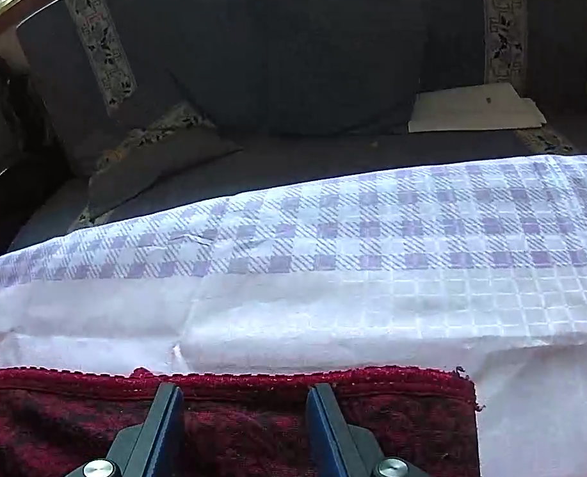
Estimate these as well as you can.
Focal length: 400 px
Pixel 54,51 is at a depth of 91 cm.
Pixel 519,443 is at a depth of 13 cm.
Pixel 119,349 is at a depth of 21 cm.
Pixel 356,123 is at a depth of 86 cm.
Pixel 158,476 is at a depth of 7 cm.
